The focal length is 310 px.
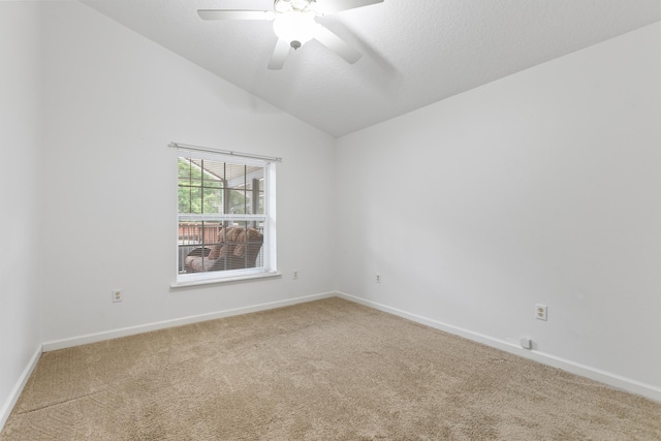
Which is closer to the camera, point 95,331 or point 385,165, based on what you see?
point 95,331

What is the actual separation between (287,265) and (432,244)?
1807mm

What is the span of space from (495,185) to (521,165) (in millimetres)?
245

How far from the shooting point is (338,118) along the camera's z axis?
378cm

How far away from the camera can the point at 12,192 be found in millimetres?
1781

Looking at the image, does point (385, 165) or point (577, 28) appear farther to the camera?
point (385, 165)

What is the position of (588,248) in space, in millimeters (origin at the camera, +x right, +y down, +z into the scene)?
(1774, 192, 2113)

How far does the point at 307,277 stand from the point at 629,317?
308 centimetres

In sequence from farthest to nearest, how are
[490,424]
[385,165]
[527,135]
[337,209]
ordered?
[337,209] → [385,165] → [527,135] → [490,424]

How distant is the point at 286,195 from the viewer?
3.92 metres

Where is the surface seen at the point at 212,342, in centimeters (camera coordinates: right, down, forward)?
(-105, 108, 272)

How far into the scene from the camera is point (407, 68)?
8.73 feet

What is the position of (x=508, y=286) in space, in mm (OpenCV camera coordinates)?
(1469, 545, 2531)

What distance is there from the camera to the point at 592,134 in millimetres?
2084

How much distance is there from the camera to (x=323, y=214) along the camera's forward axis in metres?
4.25

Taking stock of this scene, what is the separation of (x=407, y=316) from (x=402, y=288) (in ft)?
0.98

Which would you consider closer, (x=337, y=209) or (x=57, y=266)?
(x=57, y=266)

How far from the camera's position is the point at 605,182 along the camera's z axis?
6.66ft

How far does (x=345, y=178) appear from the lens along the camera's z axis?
13.8 ft

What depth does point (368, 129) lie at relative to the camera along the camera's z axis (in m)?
3.85

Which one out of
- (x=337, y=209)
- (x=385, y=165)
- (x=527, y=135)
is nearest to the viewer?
(x=527, y=135)

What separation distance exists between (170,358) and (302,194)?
2.35 m

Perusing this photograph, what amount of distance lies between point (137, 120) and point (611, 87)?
380 cm
